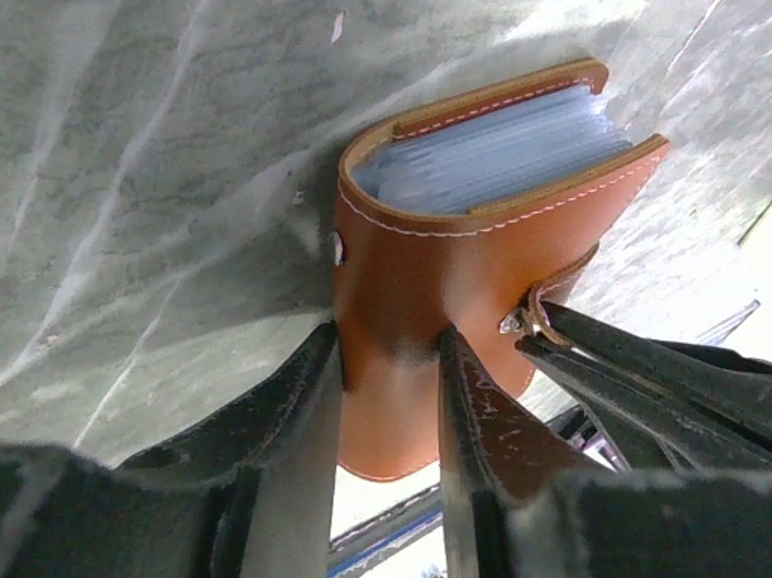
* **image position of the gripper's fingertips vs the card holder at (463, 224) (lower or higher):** lower
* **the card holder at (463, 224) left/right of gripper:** right
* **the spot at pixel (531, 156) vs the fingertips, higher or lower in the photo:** higher
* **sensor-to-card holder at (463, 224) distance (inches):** 4.3
